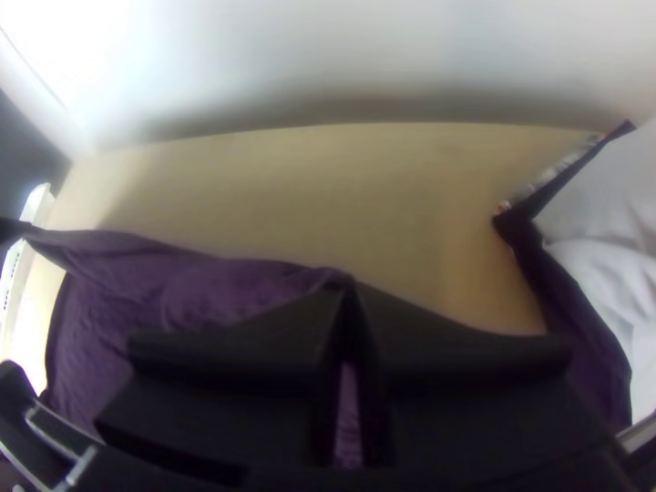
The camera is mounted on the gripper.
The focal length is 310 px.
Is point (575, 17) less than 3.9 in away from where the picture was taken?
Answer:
No.
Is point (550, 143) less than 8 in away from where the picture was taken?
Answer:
No.
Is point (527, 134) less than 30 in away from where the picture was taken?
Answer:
Yes.
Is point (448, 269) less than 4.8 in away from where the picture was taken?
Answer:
No.
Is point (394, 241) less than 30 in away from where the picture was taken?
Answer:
Yes.
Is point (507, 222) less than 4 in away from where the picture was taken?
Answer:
No.
